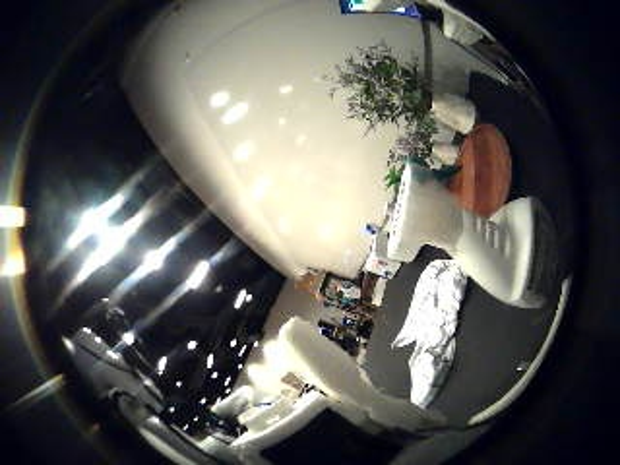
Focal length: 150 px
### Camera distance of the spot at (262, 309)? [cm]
About 530.3 cm.

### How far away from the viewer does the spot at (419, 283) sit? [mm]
The depth is 401 mm.

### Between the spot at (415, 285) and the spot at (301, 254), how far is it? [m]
Just about 1.980 m.

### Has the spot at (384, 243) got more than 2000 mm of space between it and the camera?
No.

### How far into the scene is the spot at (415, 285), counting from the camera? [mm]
The camera is 479 mm from the spot at (415, 285).

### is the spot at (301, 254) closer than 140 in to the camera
Yes.

